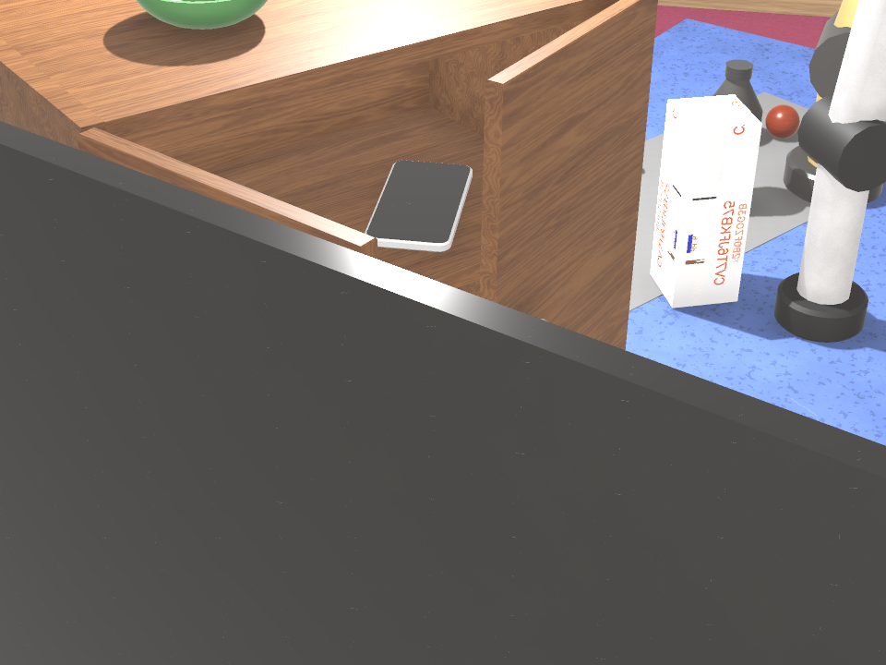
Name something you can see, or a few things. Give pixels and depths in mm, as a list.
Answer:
- box (704, 199): 1448 mm

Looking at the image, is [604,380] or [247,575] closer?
[604,380]

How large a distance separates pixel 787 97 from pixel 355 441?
138.9cm

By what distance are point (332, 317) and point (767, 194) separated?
3.692ft

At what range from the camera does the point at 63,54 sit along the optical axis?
39.29 inches

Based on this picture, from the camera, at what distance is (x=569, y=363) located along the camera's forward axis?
0.63 m

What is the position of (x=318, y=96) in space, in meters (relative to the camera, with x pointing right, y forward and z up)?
(-0.113, 1.333, 0.215)

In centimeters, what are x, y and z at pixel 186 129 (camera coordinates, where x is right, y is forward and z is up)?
(-22.1, 126.5, 17.5)

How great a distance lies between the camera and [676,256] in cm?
148.3

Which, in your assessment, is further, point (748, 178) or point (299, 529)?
point (748, 178)

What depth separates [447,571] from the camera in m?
0.74

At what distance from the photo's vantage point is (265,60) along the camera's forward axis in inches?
39.07

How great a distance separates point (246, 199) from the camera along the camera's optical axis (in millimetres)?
820

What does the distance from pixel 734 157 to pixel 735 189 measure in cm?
3.6

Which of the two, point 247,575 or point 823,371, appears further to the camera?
point 823,371

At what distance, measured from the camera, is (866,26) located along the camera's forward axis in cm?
131.4

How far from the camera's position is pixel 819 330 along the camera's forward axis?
1.45 meters

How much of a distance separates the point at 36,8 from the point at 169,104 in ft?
0.69
